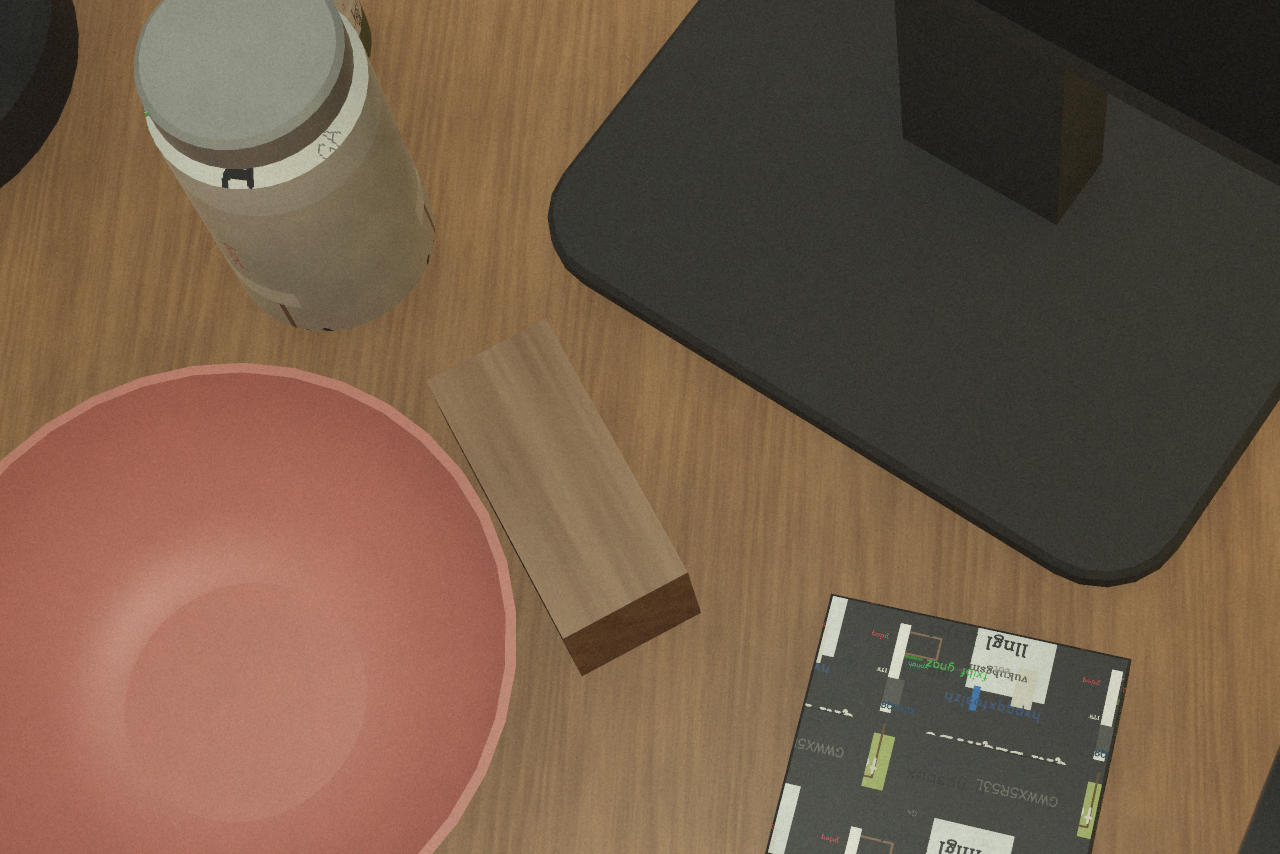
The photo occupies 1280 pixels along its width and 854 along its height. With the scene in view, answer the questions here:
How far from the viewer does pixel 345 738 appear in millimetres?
760

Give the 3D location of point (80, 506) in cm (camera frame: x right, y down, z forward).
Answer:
(-16.4, 2.3, 77.4)

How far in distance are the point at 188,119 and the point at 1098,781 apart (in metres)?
0.302

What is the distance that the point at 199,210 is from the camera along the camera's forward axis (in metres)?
0.754

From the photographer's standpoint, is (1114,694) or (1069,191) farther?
(1069,191)

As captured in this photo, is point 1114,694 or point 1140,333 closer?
point 1114,694

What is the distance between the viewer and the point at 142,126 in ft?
2.790

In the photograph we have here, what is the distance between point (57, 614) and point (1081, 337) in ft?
1.022

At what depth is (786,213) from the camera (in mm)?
799

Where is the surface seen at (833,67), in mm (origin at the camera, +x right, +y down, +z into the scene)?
(60, -111, 816)

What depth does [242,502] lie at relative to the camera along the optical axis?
0.783m

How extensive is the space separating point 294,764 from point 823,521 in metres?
0.169

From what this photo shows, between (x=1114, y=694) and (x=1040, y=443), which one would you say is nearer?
(x=1114, y=694)

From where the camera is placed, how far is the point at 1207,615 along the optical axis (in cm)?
74.7

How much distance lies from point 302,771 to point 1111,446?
25.1 cm

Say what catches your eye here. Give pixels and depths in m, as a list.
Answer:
- block [565,497]: 0.745 m

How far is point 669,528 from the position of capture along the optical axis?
0.777 m

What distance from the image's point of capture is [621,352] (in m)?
0.800
